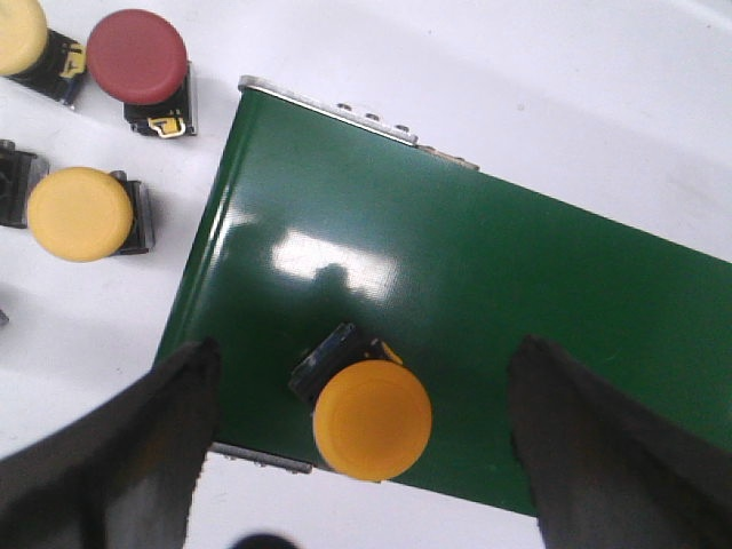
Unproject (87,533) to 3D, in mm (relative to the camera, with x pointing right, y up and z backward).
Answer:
(-31, -31, -62)

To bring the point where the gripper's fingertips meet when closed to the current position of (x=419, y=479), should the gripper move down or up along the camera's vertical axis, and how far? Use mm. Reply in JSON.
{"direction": "down", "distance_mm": 72}

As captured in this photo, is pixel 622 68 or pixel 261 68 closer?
pixel 261 68

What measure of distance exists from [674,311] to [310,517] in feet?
0.740

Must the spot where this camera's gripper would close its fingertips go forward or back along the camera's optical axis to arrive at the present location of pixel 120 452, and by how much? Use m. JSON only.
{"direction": "back", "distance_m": 0.045}

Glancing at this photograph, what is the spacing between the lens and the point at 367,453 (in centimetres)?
18.3

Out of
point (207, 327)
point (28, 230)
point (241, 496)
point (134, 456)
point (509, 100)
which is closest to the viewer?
point (134, 456)

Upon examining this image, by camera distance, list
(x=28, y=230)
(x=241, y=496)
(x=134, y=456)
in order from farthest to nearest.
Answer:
(x=241, y=496) → (x=28, y=230) → (x=134, y=456)

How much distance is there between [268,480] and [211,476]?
31 mm

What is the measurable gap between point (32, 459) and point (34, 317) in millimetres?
259

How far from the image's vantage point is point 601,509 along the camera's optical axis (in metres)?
0.080

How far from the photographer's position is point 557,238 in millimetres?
269

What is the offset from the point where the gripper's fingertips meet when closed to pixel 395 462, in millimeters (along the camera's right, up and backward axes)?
(10, -36, -68)

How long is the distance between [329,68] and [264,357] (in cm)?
16.6

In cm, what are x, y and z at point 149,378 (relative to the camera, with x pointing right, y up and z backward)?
(-3.6, -2.1, -9.3)

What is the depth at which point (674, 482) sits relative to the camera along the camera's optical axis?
2.54 inches

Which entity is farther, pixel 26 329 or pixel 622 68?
pixel 622 68

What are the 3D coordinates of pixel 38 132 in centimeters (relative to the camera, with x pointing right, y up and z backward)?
(-16.7, 6.0, -28.9)

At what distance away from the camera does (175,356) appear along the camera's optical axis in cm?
10.2

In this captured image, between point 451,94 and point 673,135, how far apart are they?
0.149 metres

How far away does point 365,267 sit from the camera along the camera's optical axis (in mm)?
252

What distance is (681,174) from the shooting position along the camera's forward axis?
14.28 inches

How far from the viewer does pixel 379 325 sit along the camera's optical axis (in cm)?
25.4

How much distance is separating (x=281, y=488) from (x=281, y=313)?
0.131 meters

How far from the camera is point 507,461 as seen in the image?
0.268 m

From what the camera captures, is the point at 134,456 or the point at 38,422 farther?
the point at 38,422

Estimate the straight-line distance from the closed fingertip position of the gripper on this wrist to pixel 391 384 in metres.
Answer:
0.071
